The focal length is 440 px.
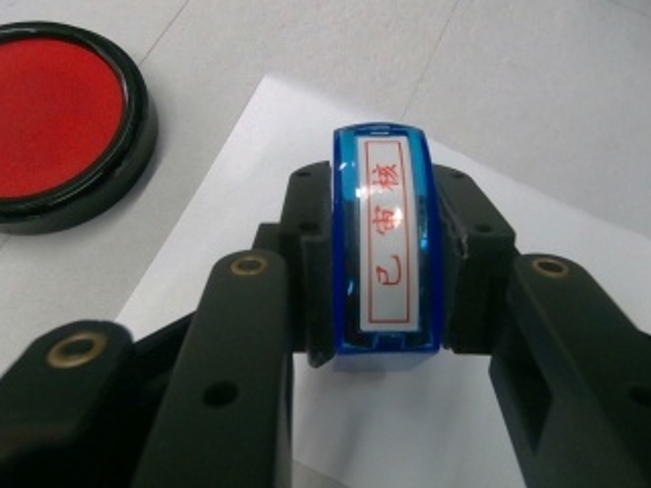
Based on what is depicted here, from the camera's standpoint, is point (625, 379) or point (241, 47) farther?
point (241, 47)

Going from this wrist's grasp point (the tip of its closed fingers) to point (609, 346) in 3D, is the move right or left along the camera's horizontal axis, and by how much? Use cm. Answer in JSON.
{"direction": "right", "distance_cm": 2.9}

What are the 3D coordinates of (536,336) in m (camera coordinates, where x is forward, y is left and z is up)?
(0.065, -0.032, -0.014)

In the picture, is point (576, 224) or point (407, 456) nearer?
point (407, 456)

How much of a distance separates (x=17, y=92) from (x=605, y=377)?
16.5 cm

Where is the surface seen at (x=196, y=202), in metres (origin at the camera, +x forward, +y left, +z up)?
(0.139, 0.040, 0.013)

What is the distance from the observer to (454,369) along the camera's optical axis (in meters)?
0.12

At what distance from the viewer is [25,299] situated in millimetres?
128

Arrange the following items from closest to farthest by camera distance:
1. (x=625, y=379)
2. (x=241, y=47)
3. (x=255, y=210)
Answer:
(x=625, y=379)
(x=255, y=210)
(x=241, y=47)

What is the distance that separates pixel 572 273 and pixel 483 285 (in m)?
0.02

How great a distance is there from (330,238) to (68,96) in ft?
0.34

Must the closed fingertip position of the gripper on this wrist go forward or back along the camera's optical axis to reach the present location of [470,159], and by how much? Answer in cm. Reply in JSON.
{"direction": "forward", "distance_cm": 4.0}

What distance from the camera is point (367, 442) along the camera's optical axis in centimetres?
11.8

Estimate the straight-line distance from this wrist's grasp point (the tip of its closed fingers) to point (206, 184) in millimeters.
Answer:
60

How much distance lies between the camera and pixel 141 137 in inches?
5.35

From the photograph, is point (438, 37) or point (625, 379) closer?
point (625, 379)

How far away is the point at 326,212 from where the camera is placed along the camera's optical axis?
0.09 meters

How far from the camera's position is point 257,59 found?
15.8 cm

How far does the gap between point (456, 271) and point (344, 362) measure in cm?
3.6

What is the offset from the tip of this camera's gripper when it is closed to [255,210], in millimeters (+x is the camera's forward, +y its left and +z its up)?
(31, 31, 6)

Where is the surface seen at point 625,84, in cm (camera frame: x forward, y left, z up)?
(16.1, -11.4, 6.1)

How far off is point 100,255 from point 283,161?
0.06 m

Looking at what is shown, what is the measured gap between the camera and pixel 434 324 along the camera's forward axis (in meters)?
0.09

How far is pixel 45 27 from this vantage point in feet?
0.47

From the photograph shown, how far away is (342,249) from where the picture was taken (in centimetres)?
8.9

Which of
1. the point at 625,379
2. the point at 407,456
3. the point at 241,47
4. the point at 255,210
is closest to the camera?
the point at 625,379
